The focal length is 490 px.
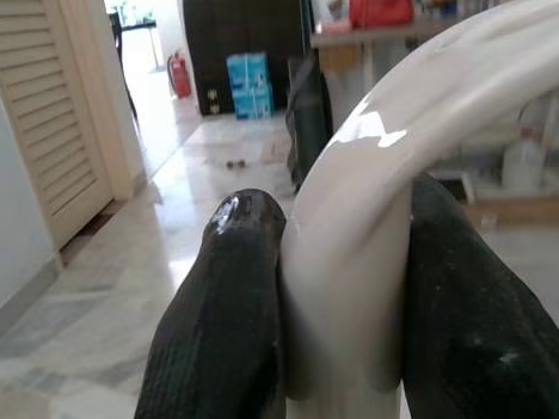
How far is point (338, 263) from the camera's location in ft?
0.21

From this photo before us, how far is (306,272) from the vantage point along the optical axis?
0.218 ft

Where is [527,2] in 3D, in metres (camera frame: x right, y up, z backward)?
(0.039, 0.032, -0.075)

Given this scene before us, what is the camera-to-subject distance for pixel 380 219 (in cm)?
6.2

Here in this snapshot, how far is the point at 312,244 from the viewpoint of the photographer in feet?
0.21

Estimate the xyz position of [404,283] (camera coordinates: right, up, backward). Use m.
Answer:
(0.018, -0.011, -0.068)

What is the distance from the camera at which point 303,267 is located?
66 mm

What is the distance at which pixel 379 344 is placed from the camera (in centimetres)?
7.1

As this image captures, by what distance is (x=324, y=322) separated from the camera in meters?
0.07

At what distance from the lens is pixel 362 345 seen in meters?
0.07

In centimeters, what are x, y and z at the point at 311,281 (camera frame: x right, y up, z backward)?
(0.4, -1.0, -6.6)

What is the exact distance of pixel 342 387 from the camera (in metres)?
0.07
